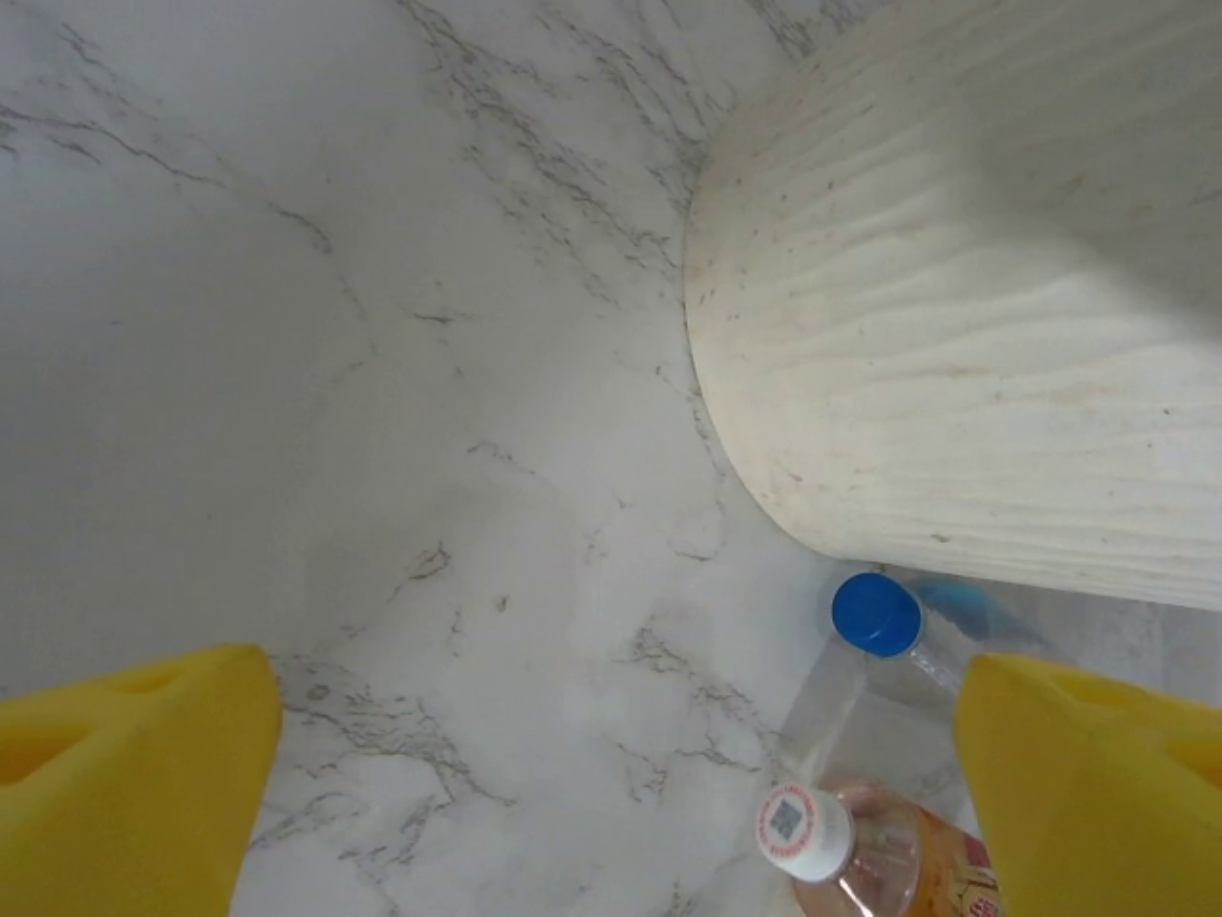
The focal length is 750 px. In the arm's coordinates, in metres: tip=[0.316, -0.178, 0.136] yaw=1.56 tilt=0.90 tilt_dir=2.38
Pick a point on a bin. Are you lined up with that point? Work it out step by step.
Bin: pixel (955, 325)
Where the gripper would land if lowered vertically: (302, 603)
Error right in the image ≈ 0.128 m
Error up in the image ≈ 0.074 m
Image right, in the arm's axes = (cos(yaw), sin(yaw)) = (cos(1.56), sin(1.56)) = (0.011, 1.000)
Image up, in the arm's axes = (-sin(yaw), cos(yaw)) = (-1.000, 0.011)
Move = error right × image right + error up × image up = 0.128 × (0.011, 1.000) + 0.074 × (-1.000, 0.011) = (-0.073, 0.129) m
Target = tip + move = (0.316, -0.178) + (-0.073, 0.129) = (0.243, -0.049) m
Length of the move = √((-0.073)² + 0.129²) = 0.148 m
Lined up (within 0.02 m)? 0.148 ≥ 0.02, so no
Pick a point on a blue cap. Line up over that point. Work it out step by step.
Blue cap: pixel (877, 612)
Where the gripper would land if lowered vertically: (302, 603)
Error right in the image ≈ 0.209 m
Error up in the image ≈ -0.012 m
Image right, in the arm's axes = (cos(yaw), sin(yaw)) = (cos(1.56), sin(1.56)) = (0.011, 1.000)
Image up, in the arm's axes = (-sin(yaw), cos(yaw)) = (-1.000, 0.011)
Move = error right × image right + error up × image up = 0.209 × (0.011, 1.000) + (-0.012) × (-1.000, 0.011) = (0.014, 0.209) m
Target = tip + move = (0.316, -0.178) + (0.014, 0.209) = (0.330, 0.031) m
Length of the move = √(0.014² + 0.209²) = 0.209 m
Lined up before the move (within 0.02 m)? 0.209 ≥ 0.02, so no
